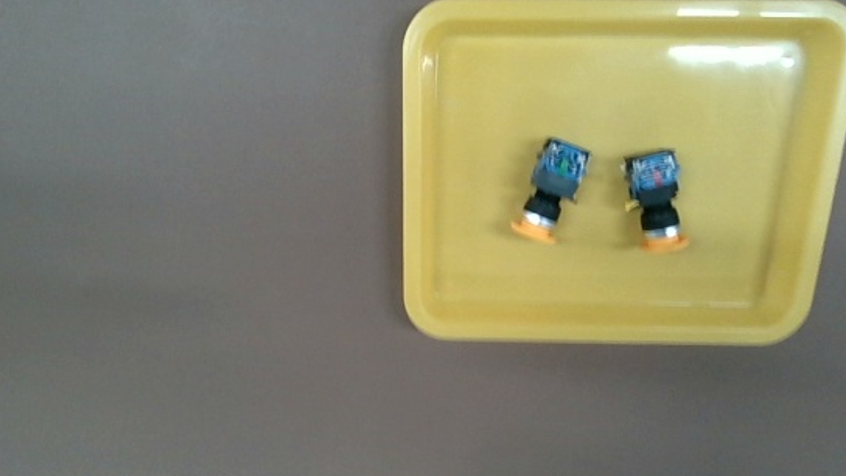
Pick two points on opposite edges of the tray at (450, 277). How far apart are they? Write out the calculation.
Physical size ~ 33.2 cm
Edges: (402, 170), (836, 172)
Size in the image = sqrt((836 - 402)**2 + (172 - 170)**2) = 434 px
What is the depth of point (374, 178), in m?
0.50
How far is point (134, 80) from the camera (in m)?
0.48
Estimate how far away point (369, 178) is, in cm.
49.6
